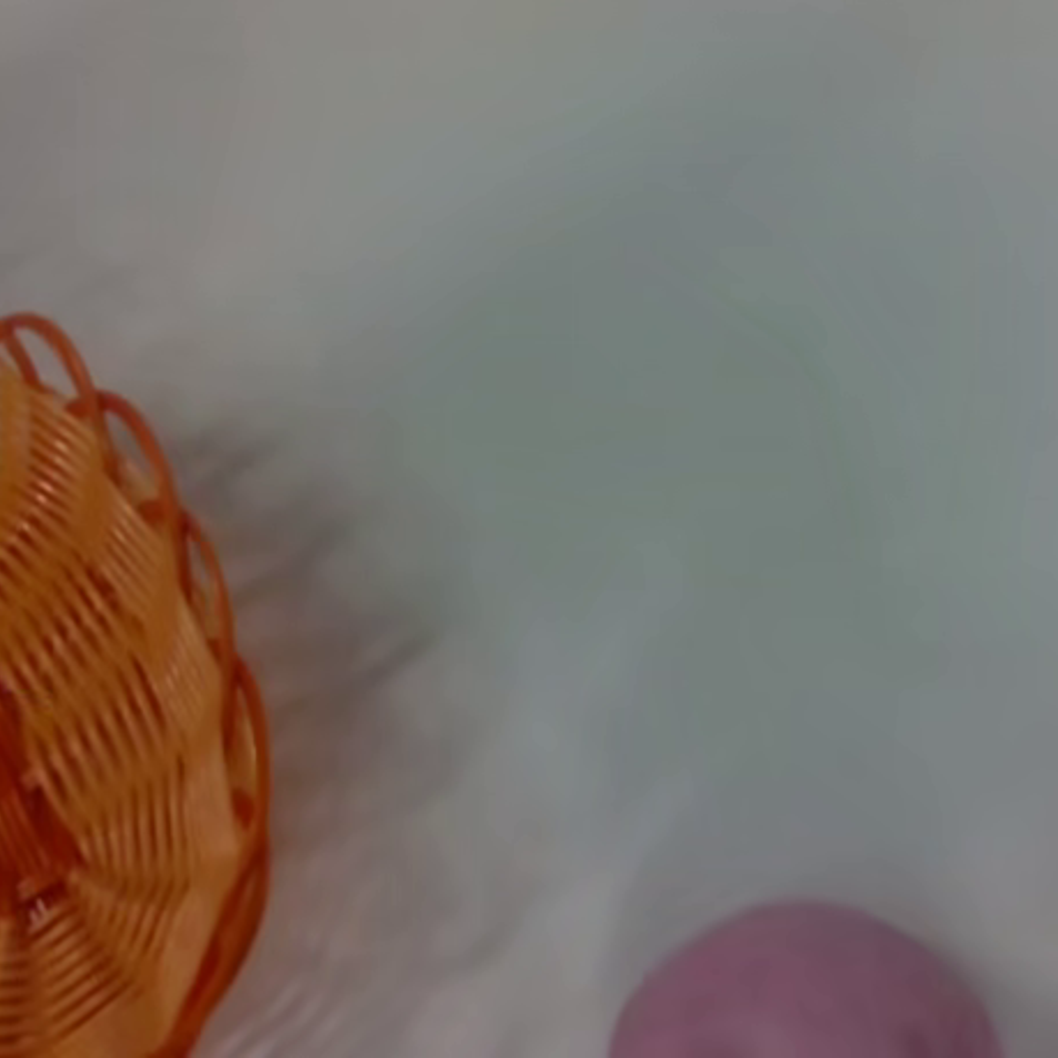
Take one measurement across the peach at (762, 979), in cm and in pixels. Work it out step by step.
Real size ~ 5.6 cm
Edge pixels: (644, 979), (964, 979)
Size in the image = 964 - 644 = 320 px
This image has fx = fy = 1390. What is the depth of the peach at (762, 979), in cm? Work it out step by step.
Depth = focal length * real size / size in the image = 1390 * 5.6 / 320 = 24.3 cm
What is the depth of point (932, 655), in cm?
27.5
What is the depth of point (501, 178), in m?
0.336
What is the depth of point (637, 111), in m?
0.342
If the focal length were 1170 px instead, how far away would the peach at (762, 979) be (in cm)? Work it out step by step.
Depth = focal length * real size / size in the image = 1170 * 5.6 / 320 = 20.5 cm
